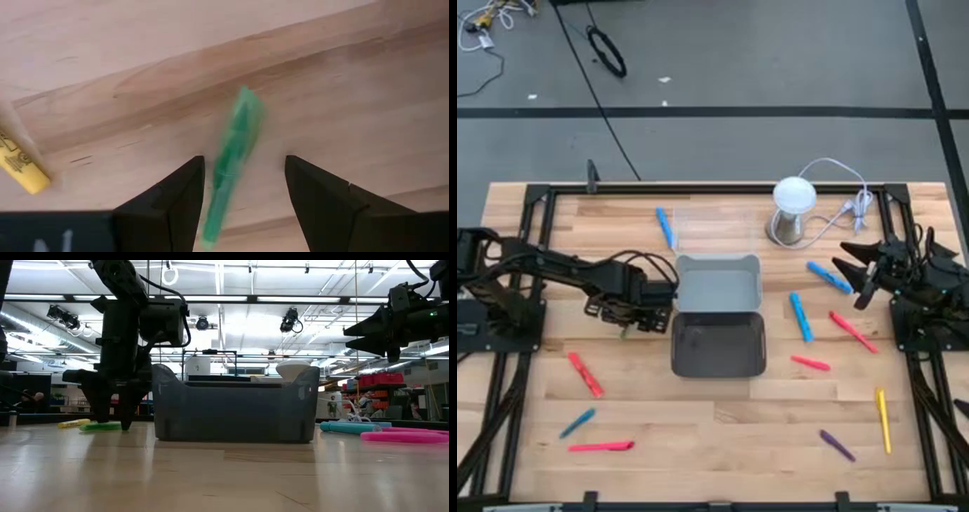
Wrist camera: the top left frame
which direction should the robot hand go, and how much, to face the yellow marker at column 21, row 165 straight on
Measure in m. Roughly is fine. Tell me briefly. Slide 0.11 m left and 0.00 m up.
